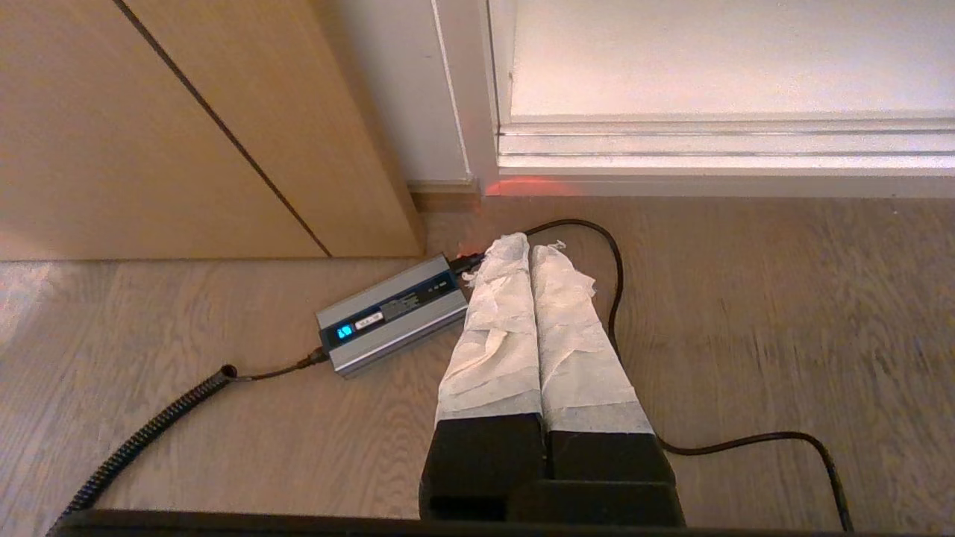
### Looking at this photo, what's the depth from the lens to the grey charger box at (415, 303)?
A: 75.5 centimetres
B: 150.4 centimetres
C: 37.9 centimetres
A

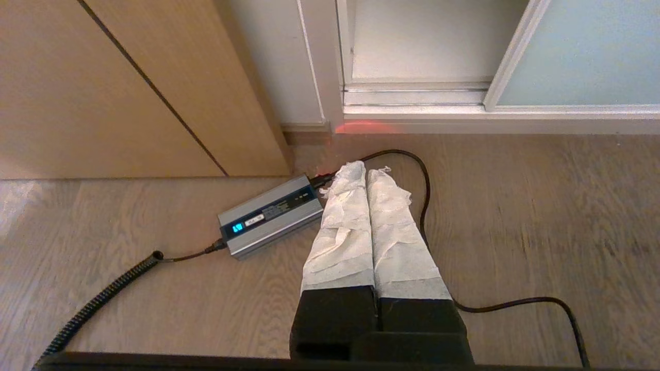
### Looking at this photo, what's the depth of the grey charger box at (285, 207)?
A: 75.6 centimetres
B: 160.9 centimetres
A

